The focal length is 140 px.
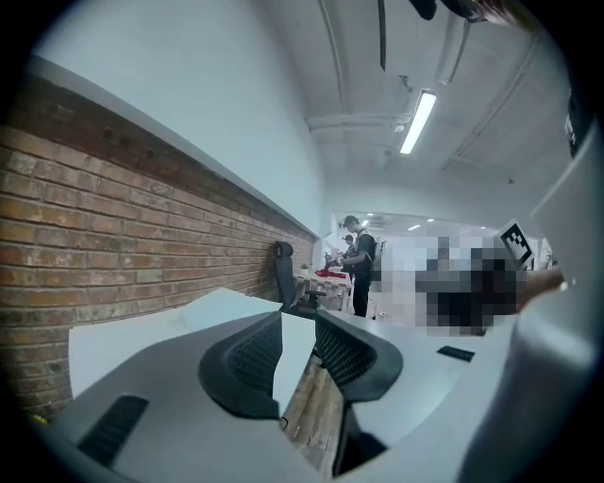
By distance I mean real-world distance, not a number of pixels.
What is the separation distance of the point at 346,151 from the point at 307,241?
1.895 m

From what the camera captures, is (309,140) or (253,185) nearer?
(253,185)

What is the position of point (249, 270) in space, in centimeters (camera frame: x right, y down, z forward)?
(-36.8, 21.1, 103.7)

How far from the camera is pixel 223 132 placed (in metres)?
0.504

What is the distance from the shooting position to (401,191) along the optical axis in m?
2.617

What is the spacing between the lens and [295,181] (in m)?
1.403

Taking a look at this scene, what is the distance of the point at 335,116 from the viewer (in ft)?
4.560

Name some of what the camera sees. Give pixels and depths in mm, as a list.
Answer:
- folder (225, 305): 491 mm

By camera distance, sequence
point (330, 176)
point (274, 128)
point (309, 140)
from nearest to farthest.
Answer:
point (274, 128) < point (309, 140) < point (330, 176)

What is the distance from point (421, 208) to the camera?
2.489 meters

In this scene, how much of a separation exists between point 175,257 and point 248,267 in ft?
1.841

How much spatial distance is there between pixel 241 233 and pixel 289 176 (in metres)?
0.704

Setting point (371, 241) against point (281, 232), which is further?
point (371, 241)

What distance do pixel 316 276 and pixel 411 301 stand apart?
2686 mm

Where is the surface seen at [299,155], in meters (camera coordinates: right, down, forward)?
(0.015, -0.966, 1.431)

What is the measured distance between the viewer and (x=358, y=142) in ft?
6.845

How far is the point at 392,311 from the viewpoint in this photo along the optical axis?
2477 mm

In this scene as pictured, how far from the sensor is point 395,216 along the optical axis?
9.099ft
